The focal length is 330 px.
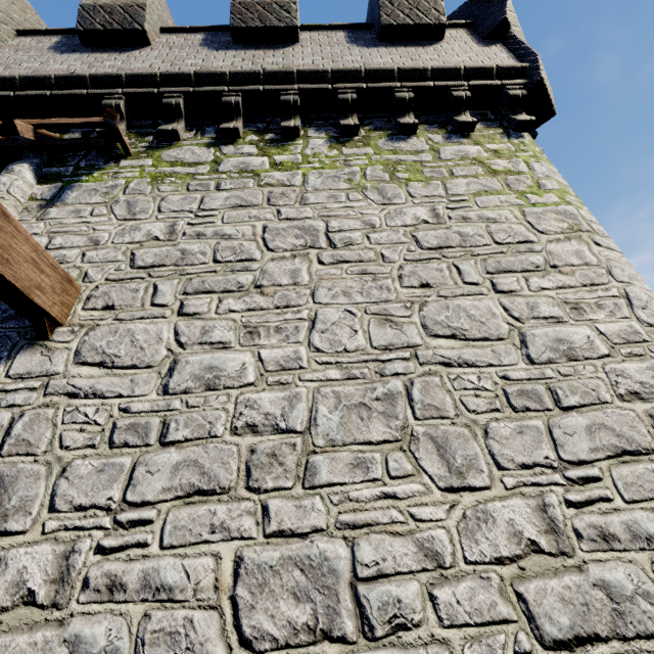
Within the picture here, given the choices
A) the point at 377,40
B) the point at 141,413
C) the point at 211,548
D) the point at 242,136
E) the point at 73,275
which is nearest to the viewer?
the point at 211,548

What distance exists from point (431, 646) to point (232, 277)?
359cm

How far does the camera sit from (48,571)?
7.49ft

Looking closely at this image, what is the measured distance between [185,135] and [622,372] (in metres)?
6.90

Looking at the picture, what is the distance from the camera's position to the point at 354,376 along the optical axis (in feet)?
10.2

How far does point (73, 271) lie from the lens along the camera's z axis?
3855 mm

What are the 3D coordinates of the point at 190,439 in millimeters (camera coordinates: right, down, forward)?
(-1160, 960, 2781)

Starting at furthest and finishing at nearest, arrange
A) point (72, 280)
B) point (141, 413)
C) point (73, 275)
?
point (73, 275) → point (72, 280) → point (141, 413)

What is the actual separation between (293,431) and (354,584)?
114 centimetres

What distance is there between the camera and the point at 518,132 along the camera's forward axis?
18.7 ft

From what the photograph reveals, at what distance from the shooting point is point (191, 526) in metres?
2.43

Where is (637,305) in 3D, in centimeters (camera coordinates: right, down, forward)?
(340, -24, 358)

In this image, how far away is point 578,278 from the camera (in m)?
3.80

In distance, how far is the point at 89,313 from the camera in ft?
11.5

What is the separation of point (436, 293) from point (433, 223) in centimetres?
122

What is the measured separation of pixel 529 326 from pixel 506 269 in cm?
82

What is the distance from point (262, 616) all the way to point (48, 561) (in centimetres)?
157

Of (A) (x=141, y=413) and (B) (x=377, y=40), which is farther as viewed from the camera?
(B) (x=377, y=40)

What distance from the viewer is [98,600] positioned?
2.20 meters

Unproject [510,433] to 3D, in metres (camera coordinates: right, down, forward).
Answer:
(1.58, 0.92, 2.81)

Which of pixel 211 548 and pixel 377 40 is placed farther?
pixel 377 40

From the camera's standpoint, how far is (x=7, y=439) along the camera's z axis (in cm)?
278

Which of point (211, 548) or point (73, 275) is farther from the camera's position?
point (73, 275)
